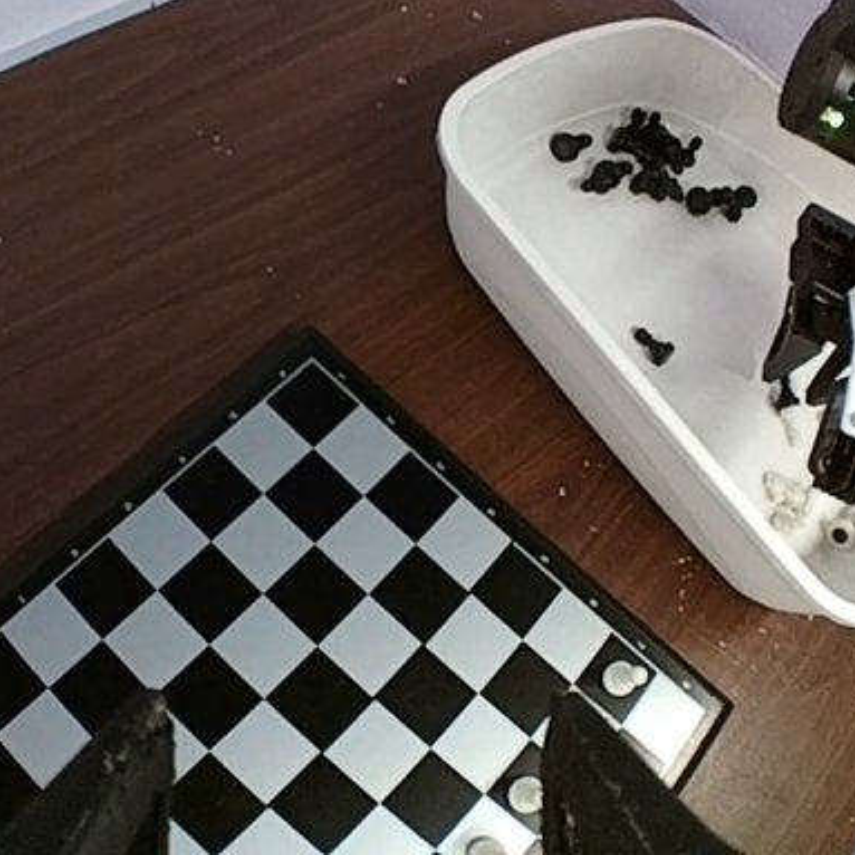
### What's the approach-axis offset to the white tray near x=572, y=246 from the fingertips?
35.7 cm

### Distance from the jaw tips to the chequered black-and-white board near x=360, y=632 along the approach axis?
16.0 cm

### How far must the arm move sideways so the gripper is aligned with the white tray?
right by 12.6 cm

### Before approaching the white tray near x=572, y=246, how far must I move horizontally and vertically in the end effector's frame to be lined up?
right by 12.6 cm, down by 4.0 cm

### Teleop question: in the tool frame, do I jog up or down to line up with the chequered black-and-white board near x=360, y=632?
down

